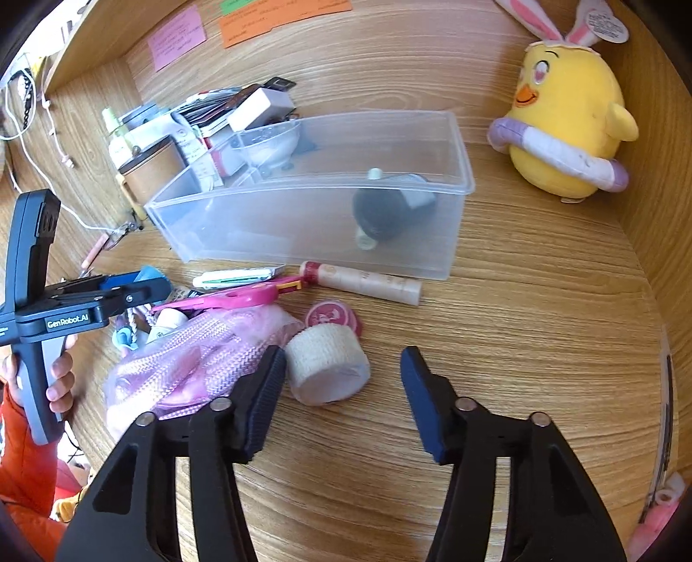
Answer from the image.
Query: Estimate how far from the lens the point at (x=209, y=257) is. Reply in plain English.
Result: The distance from the camera to the point at (x=209, y=257) is 231 mm.
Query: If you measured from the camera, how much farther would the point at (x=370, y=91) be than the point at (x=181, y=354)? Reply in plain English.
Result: The depth of the point at (x=370, y=91) exceeds that of the point at (x=181, y=354) by 182 mm.
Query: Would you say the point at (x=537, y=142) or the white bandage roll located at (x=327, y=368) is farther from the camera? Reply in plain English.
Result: From the camera's viewpoint, the farther of the point at (x=537, y=142) and the white bandage roll located at (x=327, y=368) is the point at (x=537, y=142).
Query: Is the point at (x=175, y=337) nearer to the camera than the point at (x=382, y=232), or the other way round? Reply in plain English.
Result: Between the point at (x=382, y=232) and the point at (x=175, y=337), the one that comes first in depth is the point at (x=175, y=337).
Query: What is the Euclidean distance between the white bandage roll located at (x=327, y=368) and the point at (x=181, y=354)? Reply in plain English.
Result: Going straight from the white bandage roll located at (x=327, y=368) to the point at (x=181, y=354) covers 72 mm.
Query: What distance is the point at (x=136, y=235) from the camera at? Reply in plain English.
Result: The z-distance from the camera to the point at (x=136, y=235) is 337 mm.
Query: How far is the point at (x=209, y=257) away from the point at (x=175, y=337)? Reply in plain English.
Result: Measured in 3D, the distance from the point at (x=209, y=257) to the point at (x=175, y=337) is 127 mm.
